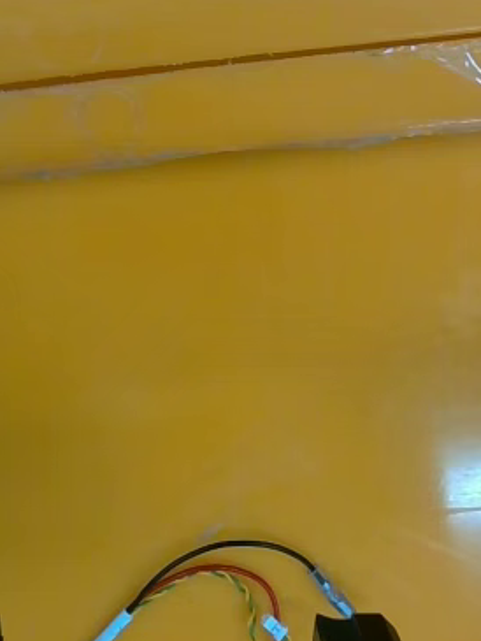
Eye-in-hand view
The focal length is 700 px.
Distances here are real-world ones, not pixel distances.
[request] What is the Euclidean distance between the spot at x=144, y=50 and the spot at x=292, y=631? No need to be exact. Don't use digits.
[reply] Twenty-two centimetres.
[request] depth from camera for the spot at x=144, y=50
No need to be exact. Don't use digits.
[reply] Twelve centimetres.
[request] What is the depth value of the spot at x=14, y=332? No need to be exact. Don't use digits.
[reply] Twenty-one centimetres.
[request] Camera-to-spot at x=269, y=109 range? No need to be exact. Don't use digits.
[reply] Twelve centimetres.
[request] distance from camera to the spot at x=230, y=541? No need to be exact. Don't use digits.
[reply] Twenty-four centimetres.
[request] Is the separation between the spot at x=292, y=631 and the camera under 60 centimetres?
[reply] Yes.
[request] Does the spot at x=325, y=459 lie farther from the camera than the spot at x=288, y=185?
[reply] Yes.
[request] How far are the spot at x=14, y=332 and the spot at x=230, y=541 from each other? No need to be exact. Don't use digits.
[reply] Ten centimetres.
